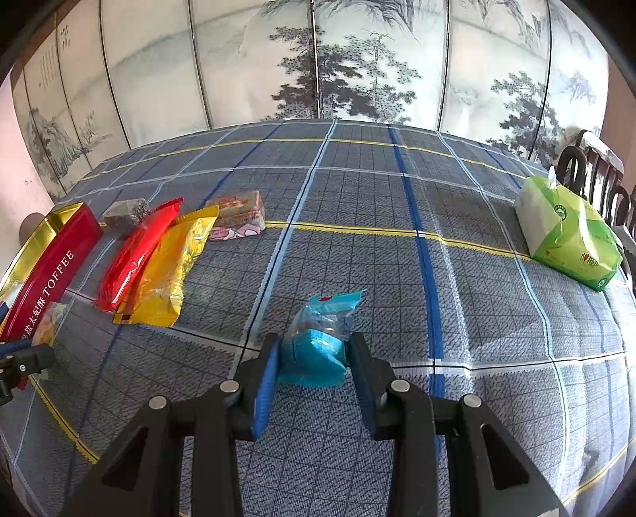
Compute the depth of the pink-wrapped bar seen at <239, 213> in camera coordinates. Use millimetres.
177 millimetres
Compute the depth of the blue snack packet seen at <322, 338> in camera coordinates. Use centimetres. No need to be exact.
10 centimetres
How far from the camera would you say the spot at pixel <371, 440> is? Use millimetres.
93 millimetres
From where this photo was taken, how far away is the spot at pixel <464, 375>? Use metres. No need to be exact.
0.11 metres
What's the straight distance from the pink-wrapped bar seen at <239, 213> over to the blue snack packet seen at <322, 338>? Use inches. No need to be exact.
5 inches
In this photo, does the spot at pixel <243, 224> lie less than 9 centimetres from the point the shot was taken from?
no
